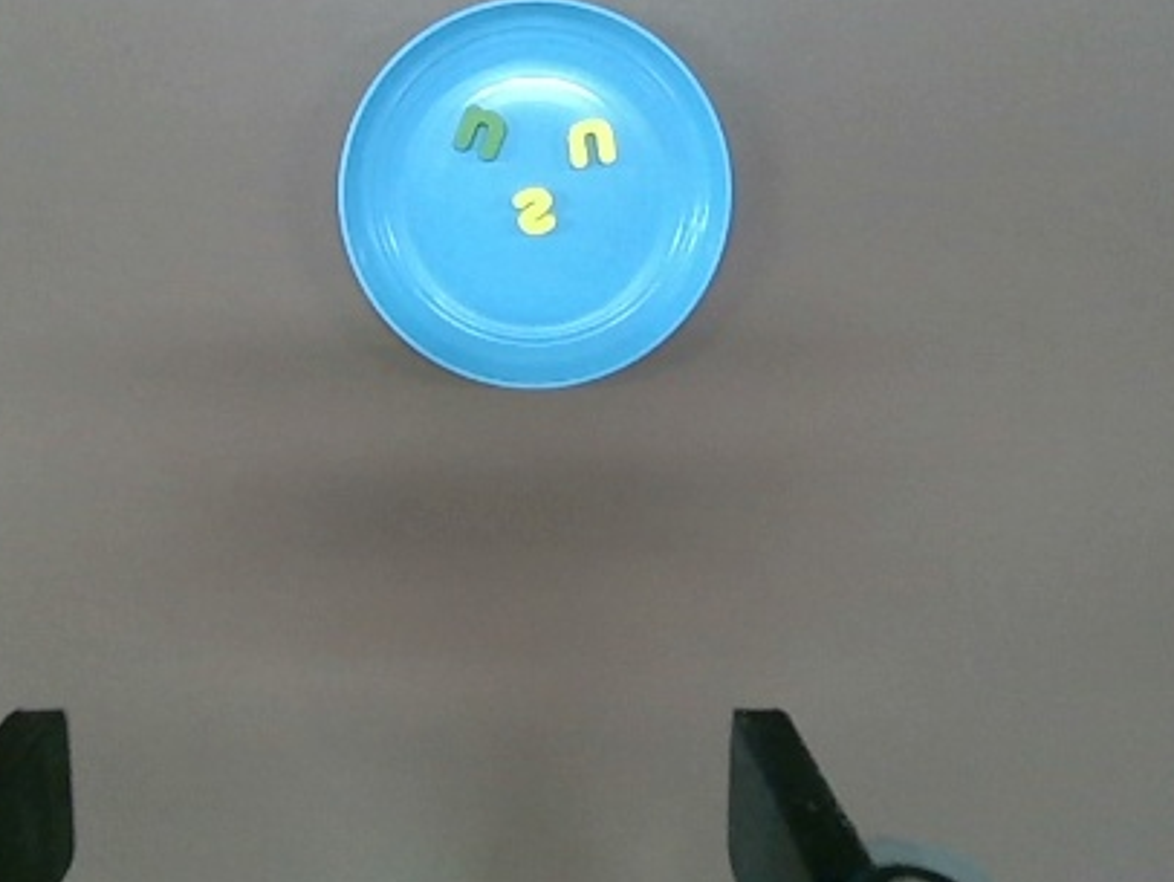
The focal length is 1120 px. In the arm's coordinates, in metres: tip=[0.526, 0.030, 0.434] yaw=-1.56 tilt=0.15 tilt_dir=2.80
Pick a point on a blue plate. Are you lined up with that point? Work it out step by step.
Blue plate: at (533, 180)
Going straight down, the gripper lands at: (498, 239)
Offset right in the picture ~ 0.018 m
Offset up in the picture ~ 0.030 m
Picture right, in the arm's axes = (cos(yaw), sin(yaw)) = (cos(-1.56), sin(-1.56)) = (0.011, -1.000)
Picture up, in the arm's axes = (-sin(yaw), cos(yaw)) = (1.000, 0.011)
Move = offset right * picture right + offset up * picture up = 0.018 * (0.011, -1.000) + 0.030 * (1.000, 0.011) = (0.030, -0.018) m
Goal = tip + move = (0.526, 0.030) + (0.030, -0.018) = (0.556, 0.012) m
Distance to move = sqrt(0.030**2 + (-0.018)**2) = 0.035 m
Lined up (within 0.02 m)? 0.035 >= 0.02, so no
